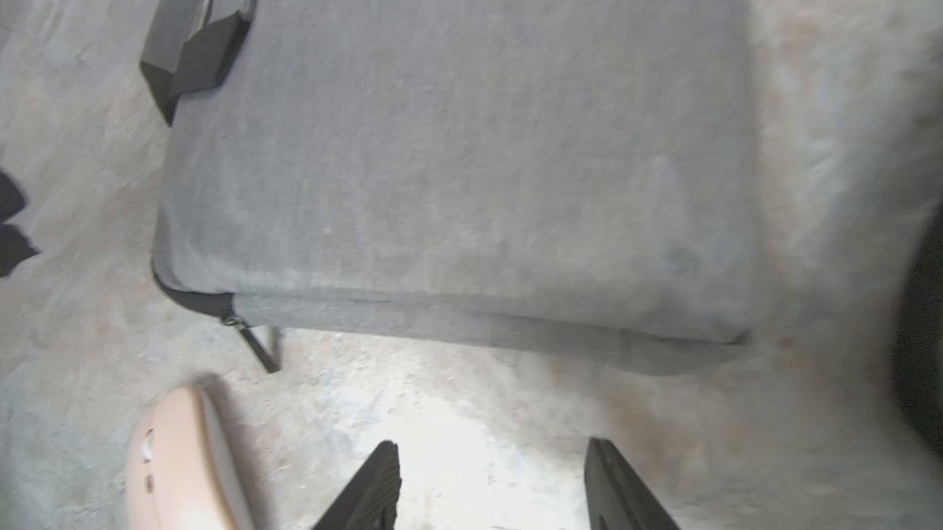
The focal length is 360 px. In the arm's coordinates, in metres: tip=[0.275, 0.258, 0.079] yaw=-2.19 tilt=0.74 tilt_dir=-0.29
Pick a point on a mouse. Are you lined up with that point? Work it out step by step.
Mouse: pixel (188, 509)
Where the gripper would land if it went straight down: (542, 400)
Gap right in the image ≈ -0.169 m
Gap up in the image ≈ -0.053 m
Image right, in the arm's axes = (cos(yaw), sin(yaw)) = (cos(-2.19), sin(-2.19)) = (-0.580, -0.814)
Image up, in the arm's axes = (-sin(yaw), cos(yaw)) = (0.814, -0.580)
Move = gap right * image right + gap up * image up = -0.169 * (-0.580, -0.814) + (-0.053) * (0.814, -0.580) = (0.055, 0.168) m
Target = tip + move = (0.275, 0.258) + (0.055, 0.168) = (0.330, 0.426) m
Distance to move = sqrt(0.055^2 + 0.168^2) = 0.177 m
Lined up (within 0.02 m)? 0.177 >= 0.02, so no
